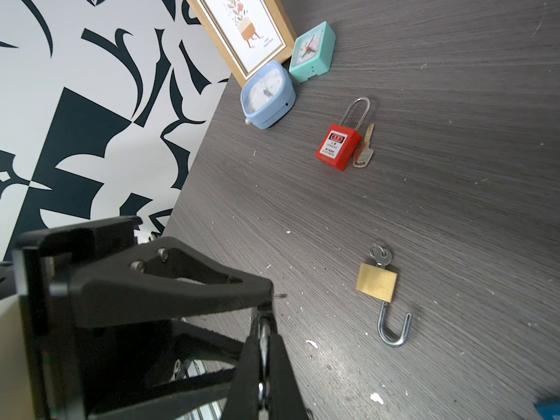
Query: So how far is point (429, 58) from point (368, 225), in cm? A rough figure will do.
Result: 18 cm
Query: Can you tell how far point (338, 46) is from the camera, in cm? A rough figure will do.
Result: 37 cm
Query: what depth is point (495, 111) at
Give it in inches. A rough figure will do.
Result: 9 in
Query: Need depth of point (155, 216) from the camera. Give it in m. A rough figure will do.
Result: 0.69 m
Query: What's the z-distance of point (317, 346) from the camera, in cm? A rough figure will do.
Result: 27 cm
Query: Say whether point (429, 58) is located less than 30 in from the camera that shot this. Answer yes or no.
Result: yes
